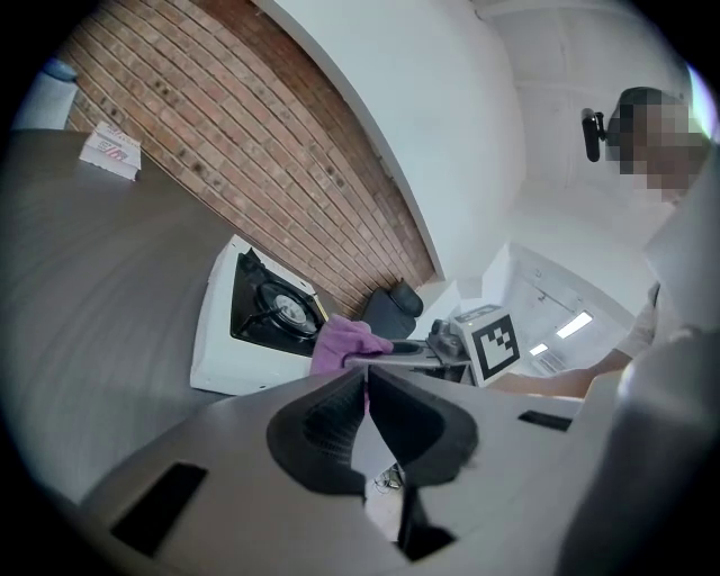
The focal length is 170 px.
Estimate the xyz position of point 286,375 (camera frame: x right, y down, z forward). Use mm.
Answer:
(-87, 107, 173)

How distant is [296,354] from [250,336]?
0.217 ft

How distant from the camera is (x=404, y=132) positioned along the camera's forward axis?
1.874 ft

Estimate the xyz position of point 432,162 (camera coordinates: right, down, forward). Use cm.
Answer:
(35.5, -60.4, 71.1)

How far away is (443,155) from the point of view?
717 millimetres

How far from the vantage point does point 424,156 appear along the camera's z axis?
67.6cm

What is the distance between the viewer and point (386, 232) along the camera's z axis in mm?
973

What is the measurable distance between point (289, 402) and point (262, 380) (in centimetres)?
13.1

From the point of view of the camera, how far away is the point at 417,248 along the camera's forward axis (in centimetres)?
117.5

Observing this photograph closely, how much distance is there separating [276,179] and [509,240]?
5.795 feet

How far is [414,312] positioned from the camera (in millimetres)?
1214

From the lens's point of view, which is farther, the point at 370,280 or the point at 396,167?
the point at 370,280

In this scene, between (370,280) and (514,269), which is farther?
(514,269)

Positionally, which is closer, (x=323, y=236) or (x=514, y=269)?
(x=323, y=236)

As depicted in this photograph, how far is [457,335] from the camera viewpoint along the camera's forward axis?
6.31 inches

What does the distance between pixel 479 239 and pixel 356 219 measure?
3.741 feet

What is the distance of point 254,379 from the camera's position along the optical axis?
146mm

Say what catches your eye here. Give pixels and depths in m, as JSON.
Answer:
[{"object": "stove", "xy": [224, 336], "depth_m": 0.135}]
